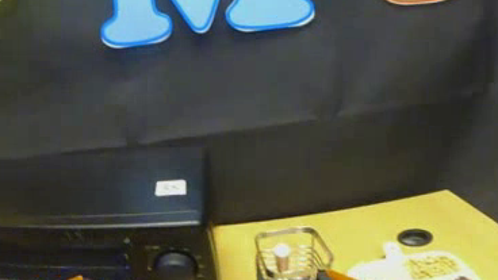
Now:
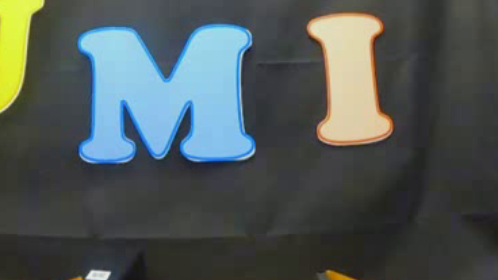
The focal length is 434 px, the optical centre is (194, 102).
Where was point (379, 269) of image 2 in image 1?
[459, 152]
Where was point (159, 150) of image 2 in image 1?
[200, 22]
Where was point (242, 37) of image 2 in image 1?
out of view
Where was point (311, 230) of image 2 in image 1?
[387, 107]
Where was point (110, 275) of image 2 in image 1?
[185, 184]
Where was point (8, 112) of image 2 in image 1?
[7, 2]
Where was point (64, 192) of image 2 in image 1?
[88, 92]
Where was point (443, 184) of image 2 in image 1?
out of view
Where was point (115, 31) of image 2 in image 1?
out of view
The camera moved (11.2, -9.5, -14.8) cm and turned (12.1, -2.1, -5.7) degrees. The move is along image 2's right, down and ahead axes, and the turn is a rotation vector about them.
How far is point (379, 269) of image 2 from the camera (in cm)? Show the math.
In image 1: (459, 152)
Lens distortion: too large to triangulate
Depth ≈ 75.4 cm
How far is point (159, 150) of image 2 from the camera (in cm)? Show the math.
In image 1: (200, 22)
Lens distortion: too large to triangulate
Depth ≈ 81.3 cm
